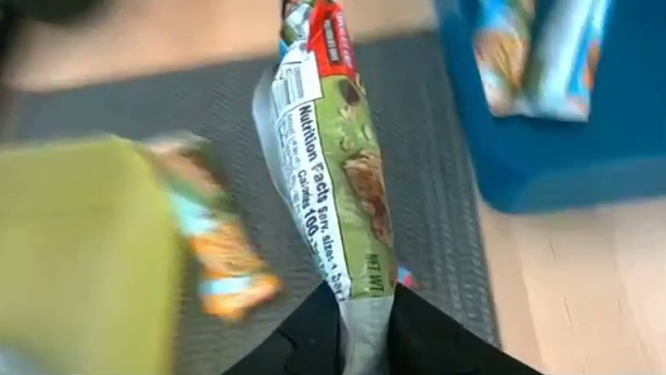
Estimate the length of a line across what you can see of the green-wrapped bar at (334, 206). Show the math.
Actual size ≈ 2.4 cm
Opposite edges: (293, 218), (385, 193)
Apparent size = √((385 - 293)² + (218 - 193)²) = 95 px
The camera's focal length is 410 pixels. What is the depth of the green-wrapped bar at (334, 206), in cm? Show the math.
Depth = focal length · actual size / apparent size = 410 · 2.4 / 95 = 10.4 cm
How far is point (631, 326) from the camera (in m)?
0.203
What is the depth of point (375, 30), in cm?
30.8
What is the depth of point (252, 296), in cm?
22.6
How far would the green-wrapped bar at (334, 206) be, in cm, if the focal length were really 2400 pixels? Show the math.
Depth = focal length · actual size / apparent size = 2400 · 2.4 / 95 = 60.6 cm
